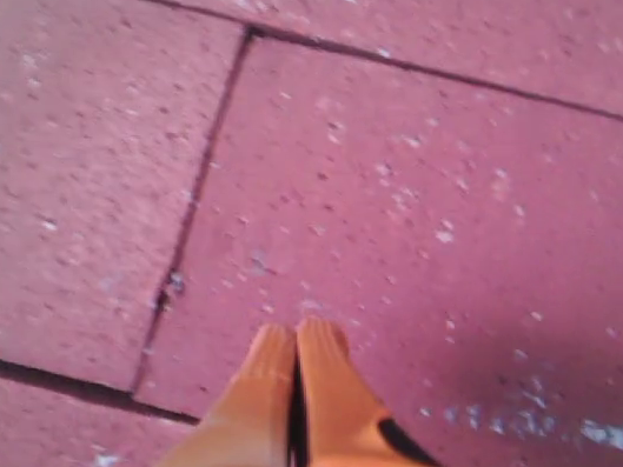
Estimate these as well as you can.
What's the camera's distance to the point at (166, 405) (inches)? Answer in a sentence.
The camera is separated from the point at (166, 405) by 6.9 inches.
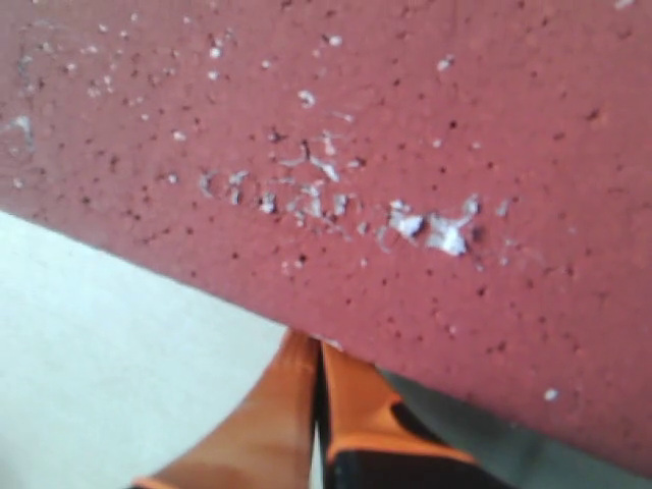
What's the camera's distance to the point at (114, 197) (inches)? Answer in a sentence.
The camera is separated from the point at (114, 197) by 4.1 inches.
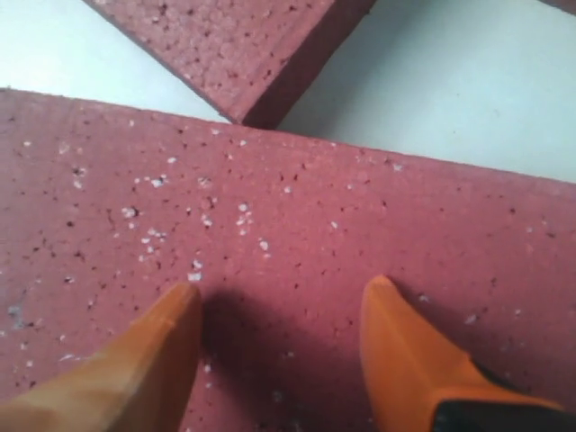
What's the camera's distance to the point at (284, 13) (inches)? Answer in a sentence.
The camera is separated from the point at (284, 13) by 5.2 inches.
